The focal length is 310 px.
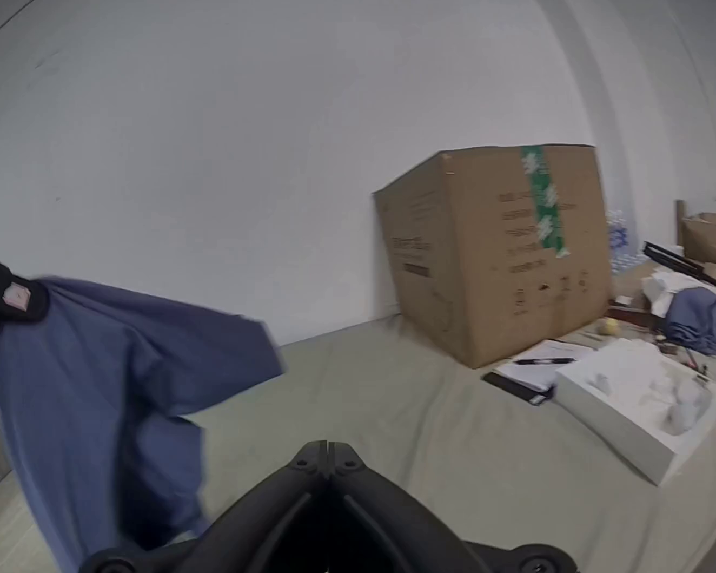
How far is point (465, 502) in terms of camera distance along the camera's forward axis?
32.7 centimetres

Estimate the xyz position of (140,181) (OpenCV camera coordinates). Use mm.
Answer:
(-868, -456, 1008)

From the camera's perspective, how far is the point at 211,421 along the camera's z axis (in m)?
0.669

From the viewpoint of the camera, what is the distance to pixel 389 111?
1162 millimetres

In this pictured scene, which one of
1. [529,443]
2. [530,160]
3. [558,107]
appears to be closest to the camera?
[529,443]

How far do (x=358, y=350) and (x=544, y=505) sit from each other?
723 mm

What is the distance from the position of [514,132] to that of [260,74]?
116.4 centimetres

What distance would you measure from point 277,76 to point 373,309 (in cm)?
105.2

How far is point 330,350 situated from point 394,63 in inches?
48.48

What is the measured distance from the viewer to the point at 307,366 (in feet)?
3.012

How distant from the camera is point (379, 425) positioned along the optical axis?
0.546 meters

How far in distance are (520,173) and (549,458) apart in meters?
0.587

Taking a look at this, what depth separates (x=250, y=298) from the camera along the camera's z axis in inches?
45.65

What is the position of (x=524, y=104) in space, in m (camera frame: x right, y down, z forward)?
(0.856, -0.927, 1.262)

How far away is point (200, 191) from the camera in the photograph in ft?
3.504

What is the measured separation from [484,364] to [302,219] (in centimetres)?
83.0

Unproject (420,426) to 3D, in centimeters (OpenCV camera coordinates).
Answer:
(11.8, 25.1, 51.5)

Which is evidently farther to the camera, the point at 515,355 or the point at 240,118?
the point at 240,118

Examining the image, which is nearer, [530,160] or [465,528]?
[465,528]

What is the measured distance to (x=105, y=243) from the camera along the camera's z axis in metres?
1.002

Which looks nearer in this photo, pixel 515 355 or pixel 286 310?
pixel 515 355

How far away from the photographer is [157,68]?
942 mm

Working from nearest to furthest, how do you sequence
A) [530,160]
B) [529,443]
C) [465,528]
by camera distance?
1. [465,528]
2. [529,443]
3. [530,160]
